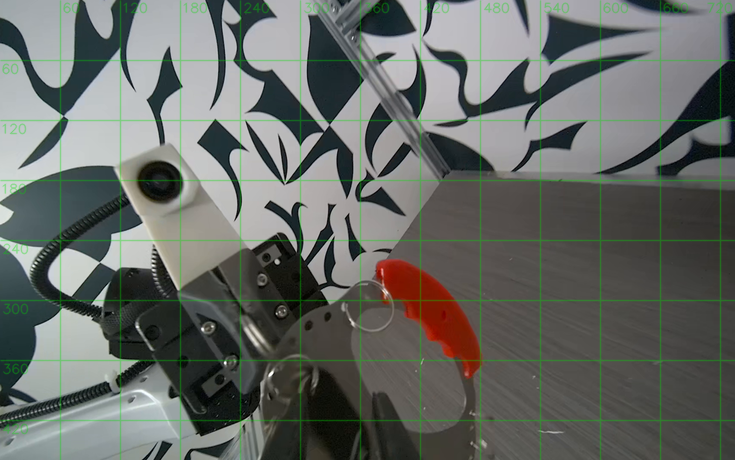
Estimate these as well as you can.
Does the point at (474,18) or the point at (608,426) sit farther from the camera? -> Farther: the point at (474,18)
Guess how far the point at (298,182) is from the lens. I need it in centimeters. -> That's 64 cm.
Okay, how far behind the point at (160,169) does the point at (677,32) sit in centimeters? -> 19 cm farther.
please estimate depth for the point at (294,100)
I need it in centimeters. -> It's about 61 cm away.
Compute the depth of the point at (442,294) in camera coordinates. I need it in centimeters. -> Somewhere near 15 cm.
